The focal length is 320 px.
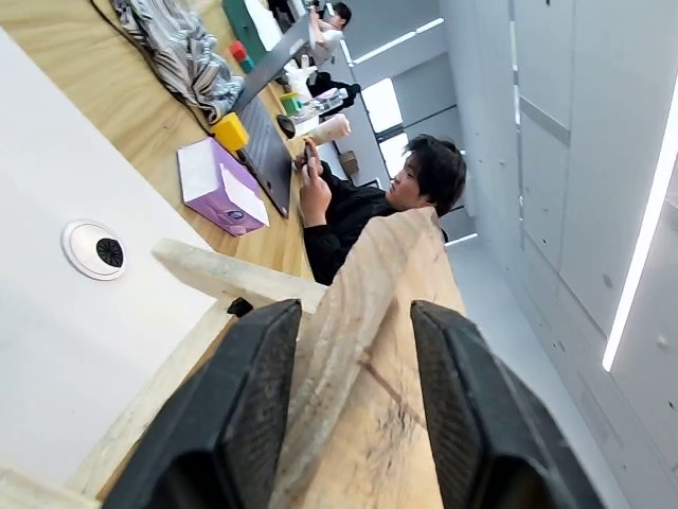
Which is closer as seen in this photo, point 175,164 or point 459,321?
point 459,321

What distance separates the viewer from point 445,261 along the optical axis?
14.8cm

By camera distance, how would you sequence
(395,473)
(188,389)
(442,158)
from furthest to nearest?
(442,158)
(395,473)
(188,389)

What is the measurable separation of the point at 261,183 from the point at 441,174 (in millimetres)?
539

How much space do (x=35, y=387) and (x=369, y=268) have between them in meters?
0.278

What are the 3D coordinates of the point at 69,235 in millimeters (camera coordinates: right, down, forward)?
(-262, -41, 301)

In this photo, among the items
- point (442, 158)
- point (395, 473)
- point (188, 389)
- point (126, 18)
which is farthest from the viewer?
point (442, 158)

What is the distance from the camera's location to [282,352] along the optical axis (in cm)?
7.9

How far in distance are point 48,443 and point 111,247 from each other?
7.60 inches

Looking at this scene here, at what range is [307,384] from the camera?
0.299 feet

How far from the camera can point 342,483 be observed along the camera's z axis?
85 mm

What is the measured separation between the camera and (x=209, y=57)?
631 mm

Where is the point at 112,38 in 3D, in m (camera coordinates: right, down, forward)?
(-0.349, -0.355, 0.469)

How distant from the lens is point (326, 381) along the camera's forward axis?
0.091m

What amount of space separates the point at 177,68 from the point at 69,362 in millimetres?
517

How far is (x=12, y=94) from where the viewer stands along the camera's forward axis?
0.963 ft

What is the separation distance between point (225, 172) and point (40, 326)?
0.332m

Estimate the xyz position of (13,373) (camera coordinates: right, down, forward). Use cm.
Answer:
(-23.8, 6.7, 22.4)

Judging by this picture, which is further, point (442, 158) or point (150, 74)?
point (442, 158)

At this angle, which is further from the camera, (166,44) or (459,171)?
(459,171)

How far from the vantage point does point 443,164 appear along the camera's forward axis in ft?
3.175

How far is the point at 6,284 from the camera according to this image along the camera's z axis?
23.9 centimetres
